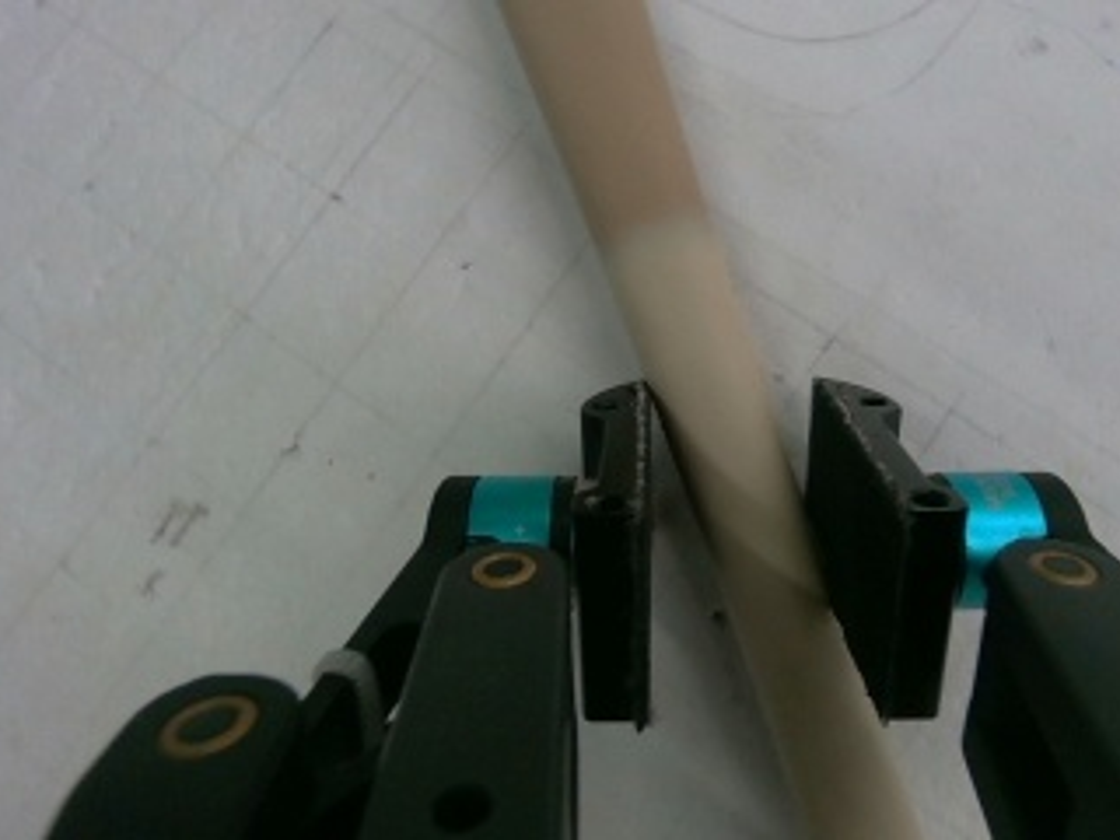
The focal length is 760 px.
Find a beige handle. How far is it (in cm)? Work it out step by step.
Location: (586, 40)
Endpoints: (671, 433), (769, 396)
Apparent size = √((769 − 671)² + (433 − 396)²) = 105 px
Actual size ≈ 1.3 cm
Distance = focal length × actual size ÷ apparent size = 760 × 1.3 ÷ 105 = 9.4 cm
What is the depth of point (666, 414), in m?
0.094
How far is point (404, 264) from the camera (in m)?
0.116
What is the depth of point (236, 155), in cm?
12.1
